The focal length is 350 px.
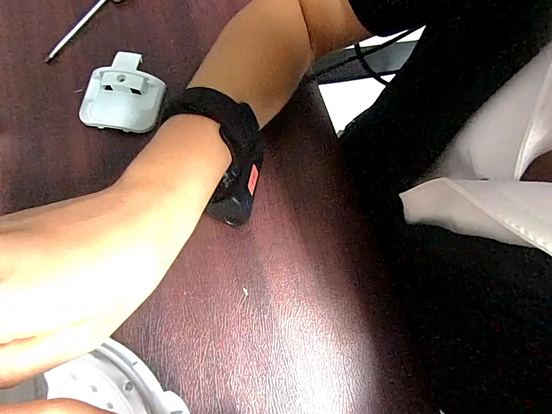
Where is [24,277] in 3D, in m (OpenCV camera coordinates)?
(-0.100, 0.028, 0.130)

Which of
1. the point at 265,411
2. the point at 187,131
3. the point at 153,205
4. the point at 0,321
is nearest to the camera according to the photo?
the point at 0,321

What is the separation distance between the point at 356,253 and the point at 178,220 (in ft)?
0.573

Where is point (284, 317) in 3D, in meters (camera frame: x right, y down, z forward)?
(0.006, 0.090, 0.282)

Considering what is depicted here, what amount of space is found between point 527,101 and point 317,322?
0.664ft

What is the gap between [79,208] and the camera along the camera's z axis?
163 mm

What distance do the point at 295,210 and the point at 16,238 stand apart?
0.216 meters

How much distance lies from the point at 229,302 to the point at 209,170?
4.89 inches

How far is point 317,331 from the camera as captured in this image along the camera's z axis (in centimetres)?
28.3

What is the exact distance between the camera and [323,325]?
0.934 feet

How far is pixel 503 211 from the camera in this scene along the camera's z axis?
148 mm

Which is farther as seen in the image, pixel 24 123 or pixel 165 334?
pixel 24 123

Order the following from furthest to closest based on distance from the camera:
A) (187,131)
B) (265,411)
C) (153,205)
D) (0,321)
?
(265,411)
(187,131)
(153,205)
(0,321)

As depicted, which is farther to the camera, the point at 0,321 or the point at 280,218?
the point at 280,218

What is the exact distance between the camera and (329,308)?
0.947 ft

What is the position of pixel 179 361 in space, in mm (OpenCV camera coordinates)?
(-76, 120, 266)

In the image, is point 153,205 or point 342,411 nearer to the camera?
point 153,205

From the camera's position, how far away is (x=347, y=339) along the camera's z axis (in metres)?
0.282

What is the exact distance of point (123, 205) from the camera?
0.171 m

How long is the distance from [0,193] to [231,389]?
0.876 ft

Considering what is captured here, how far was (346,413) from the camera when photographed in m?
0.267

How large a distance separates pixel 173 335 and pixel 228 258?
7.5 cm

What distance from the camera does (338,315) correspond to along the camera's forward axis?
0.288 m
